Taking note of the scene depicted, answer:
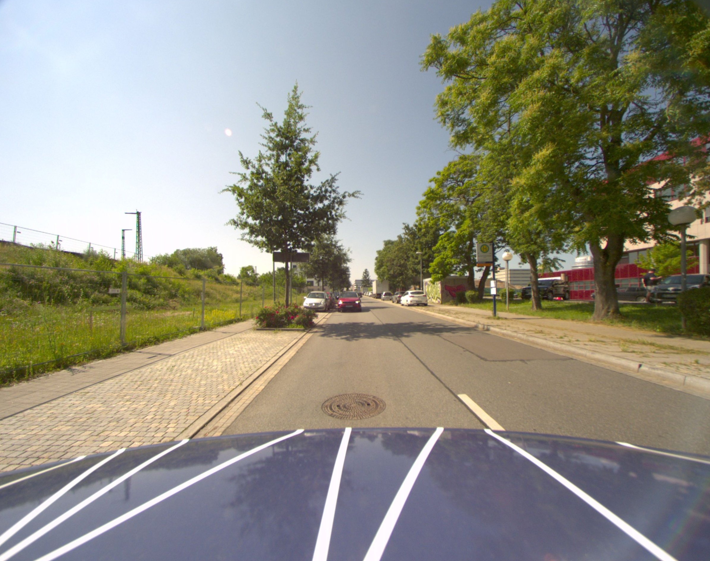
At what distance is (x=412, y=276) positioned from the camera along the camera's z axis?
39141mm

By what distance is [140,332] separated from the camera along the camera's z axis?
833 centimetres

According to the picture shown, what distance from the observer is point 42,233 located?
23.7 metres

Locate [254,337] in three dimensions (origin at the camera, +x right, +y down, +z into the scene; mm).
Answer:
(-3686, 2078, 9704)

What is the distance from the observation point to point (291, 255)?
40.9ft

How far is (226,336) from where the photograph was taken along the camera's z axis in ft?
32.1

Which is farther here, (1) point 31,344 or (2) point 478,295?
(2) point 478,295

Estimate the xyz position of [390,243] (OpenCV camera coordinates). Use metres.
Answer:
(6.76, -7.16, 53.67)

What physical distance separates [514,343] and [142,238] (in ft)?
211

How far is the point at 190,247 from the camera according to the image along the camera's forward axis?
7736 cm

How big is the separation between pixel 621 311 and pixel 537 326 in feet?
16.5

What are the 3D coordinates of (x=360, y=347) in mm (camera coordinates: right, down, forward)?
(157, 1995, 7961)

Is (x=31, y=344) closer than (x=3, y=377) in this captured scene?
No

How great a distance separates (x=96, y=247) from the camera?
97.3 ft

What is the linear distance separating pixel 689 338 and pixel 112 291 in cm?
2816

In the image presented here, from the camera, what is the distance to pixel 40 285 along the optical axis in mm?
13996

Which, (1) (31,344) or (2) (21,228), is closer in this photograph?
(1) (31,344)

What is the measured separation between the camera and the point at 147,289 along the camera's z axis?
70.9 ft

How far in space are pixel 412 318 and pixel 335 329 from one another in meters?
5.71

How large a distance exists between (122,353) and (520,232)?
15.3 metres

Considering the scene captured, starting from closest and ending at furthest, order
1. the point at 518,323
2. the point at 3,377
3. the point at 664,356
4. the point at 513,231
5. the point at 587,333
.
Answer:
the point at 3,377
the point at 664,356
the point at 587,333
the point at 518,323
the point at 513,231

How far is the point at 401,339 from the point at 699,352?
684 cm

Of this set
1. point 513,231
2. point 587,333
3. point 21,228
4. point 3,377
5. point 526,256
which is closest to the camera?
point 3,377
